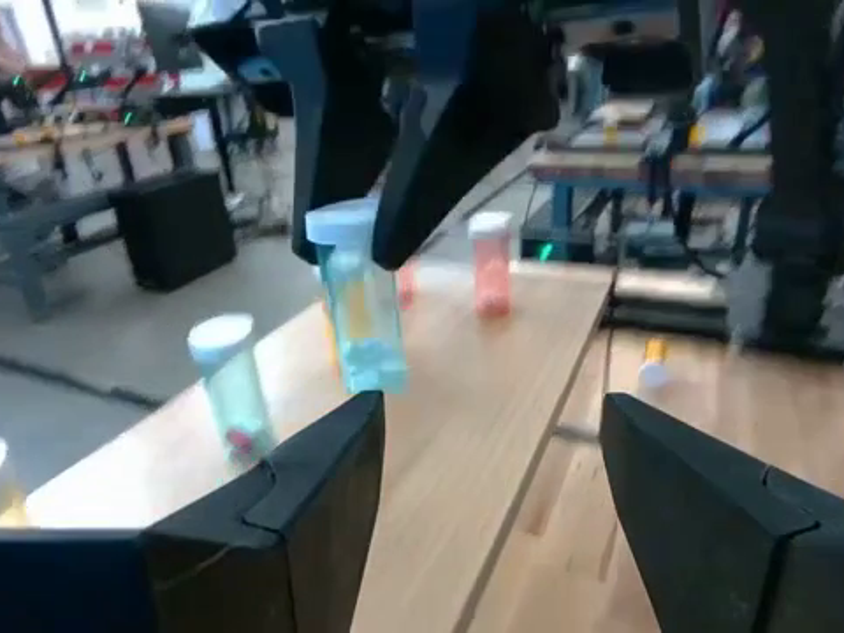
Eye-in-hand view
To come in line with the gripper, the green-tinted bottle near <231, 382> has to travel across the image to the right.
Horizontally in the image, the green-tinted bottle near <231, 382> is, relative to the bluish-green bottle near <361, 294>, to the left.
